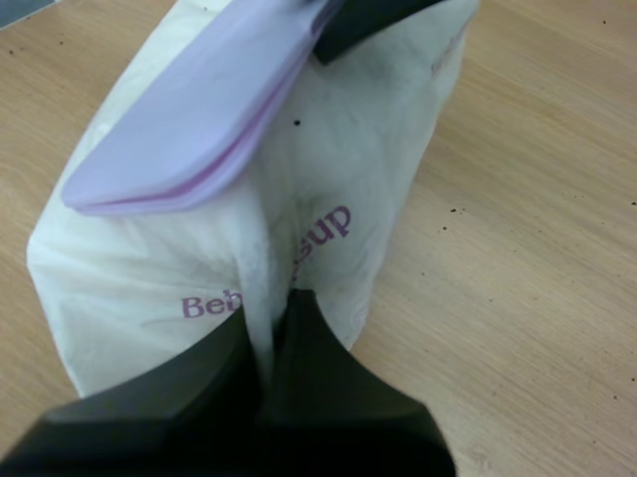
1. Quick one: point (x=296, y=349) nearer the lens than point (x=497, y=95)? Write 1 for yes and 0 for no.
1
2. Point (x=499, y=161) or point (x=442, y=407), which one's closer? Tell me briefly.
Of point (x=499, y=161) and point (x=442, y=407), the one nearer the lens is point (x=442, y=407).
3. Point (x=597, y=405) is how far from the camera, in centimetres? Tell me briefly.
The camera sees point (x=597, y=405) at a depth of 16.5 centimeters.
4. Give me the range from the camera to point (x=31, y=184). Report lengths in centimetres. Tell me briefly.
Point (x=31, y=184) appears at a camera distance of 16.6 centimeters.
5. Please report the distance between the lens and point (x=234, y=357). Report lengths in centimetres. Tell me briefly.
In this image, the depth of point (x=234, y=357) is roughly 8.7 centimeters.
